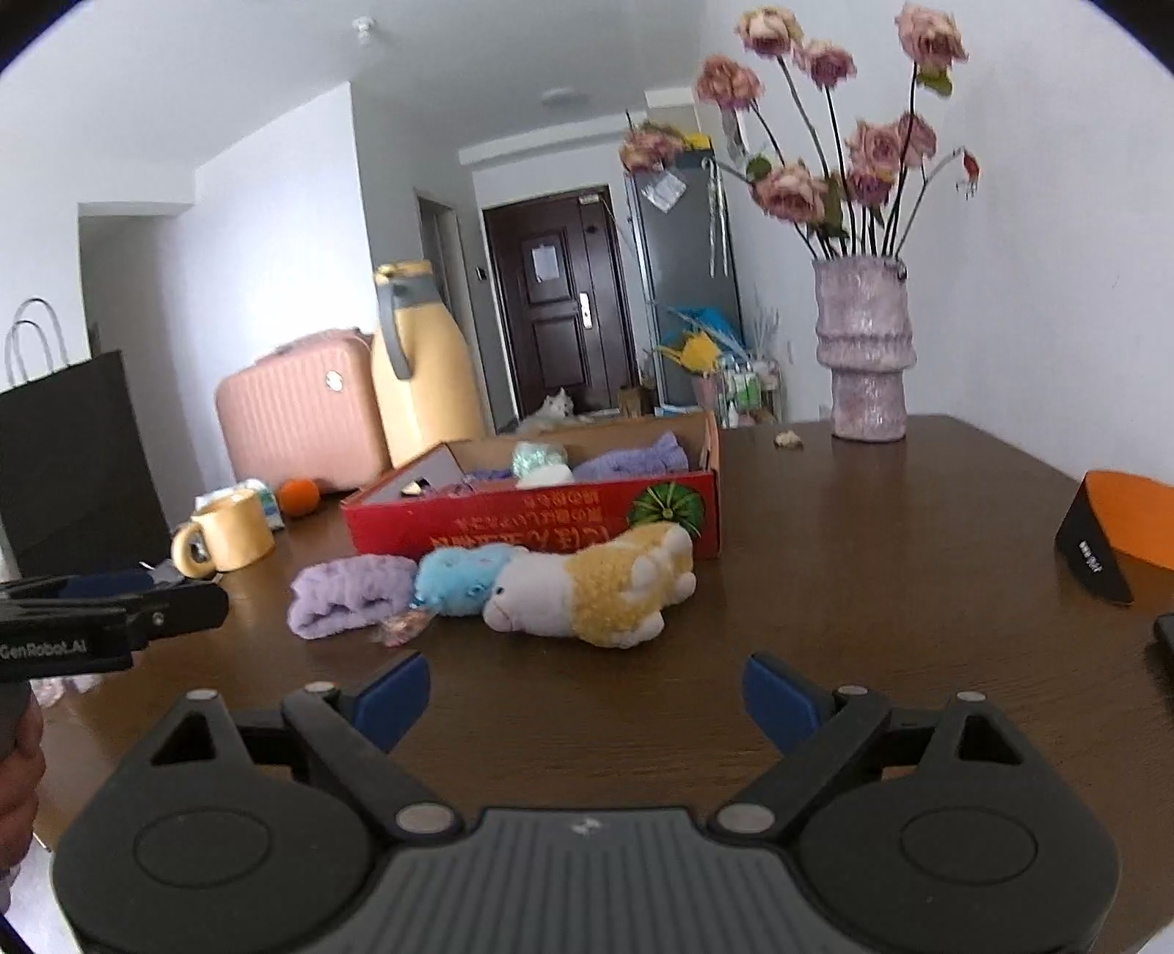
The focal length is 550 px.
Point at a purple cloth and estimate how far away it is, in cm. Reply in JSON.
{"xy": [356, 591], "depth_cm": 38.1}
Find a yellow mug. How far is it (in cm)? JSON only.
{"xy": [234, 531], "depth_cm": 56.1}
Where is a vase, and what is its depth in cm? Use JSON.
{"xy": [862, 296], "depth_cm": 56.3}
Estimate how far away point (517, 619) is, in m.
0.326
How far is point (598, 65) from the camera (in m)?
2.607
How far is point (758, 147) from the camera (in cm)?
163.8
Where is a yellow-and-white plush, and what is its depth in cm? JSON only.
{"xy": [605, 594], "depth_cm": 30.2}
